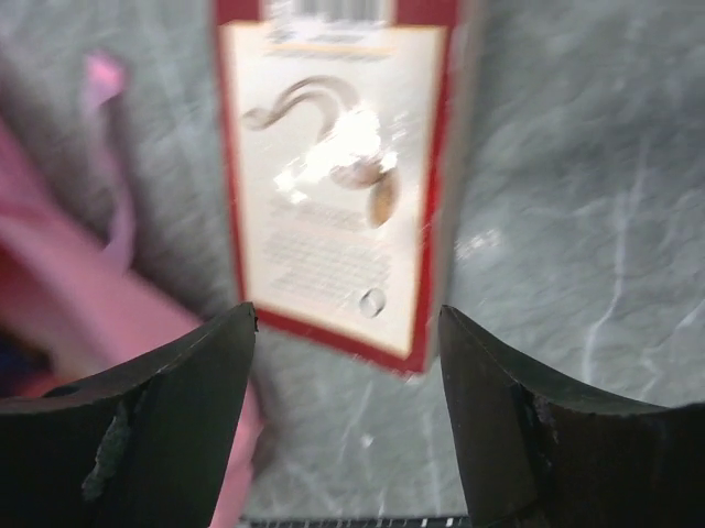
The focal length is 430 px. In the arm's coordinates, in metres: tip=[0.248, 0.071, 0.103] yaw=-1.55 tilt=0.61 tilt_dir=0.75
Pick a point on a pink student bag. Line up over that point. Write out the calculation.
Pink student bag: pixel (74, 301)
Going straight down, the gripper lands at: (412, 245)
Offset right in the image ≈ -0.191 m
Offset up in the image ≈ -0.049 m
Image right, in the arm's axes = (cos(yaw), sin(yaw)) = (cos(-1.55), sin(-1.55)) = (0.021, -1.000)
Image up, in the arm's axes = (-sin(yaw), cos(yaw)) = (1.000, 0.021)
Move = offset right × image right + offset up × image up = -0.191 × (0.021, -1.000) + (-0.049) × (1.000, 0.021) = (-0.053, 0.190) m
Goal = tip + move = (0.248, 0.071) + (-0.053, 0.190) = (0.195, 0.261) m
Length of the move = √((-0.053)² + 0.190²) = 0.197 m
Lined up before the move (within 0.02 m)? 0.197 ≥ 0.02, so no
